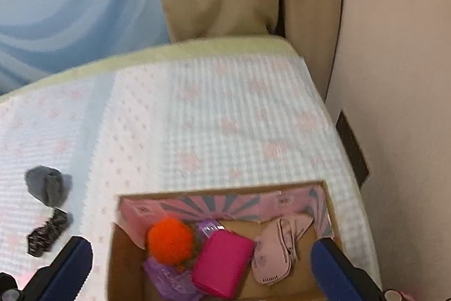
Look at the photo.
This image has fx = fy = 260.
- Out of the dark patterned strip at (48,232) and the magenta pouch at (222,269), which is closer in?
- the magenta pouch
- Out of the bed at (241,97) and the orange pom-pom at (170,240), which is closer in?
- the orange pom-pom
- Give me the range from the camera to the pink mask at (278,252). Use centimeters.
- about 36.0 centimeters
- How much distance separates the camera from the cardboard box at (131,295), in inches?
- about 13.9 inches
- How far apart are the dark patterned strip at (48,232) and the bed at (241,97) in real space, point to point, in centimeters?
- about 52.8 centimeters
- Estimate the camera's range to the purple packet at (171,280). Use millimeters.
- about 386 millimeters
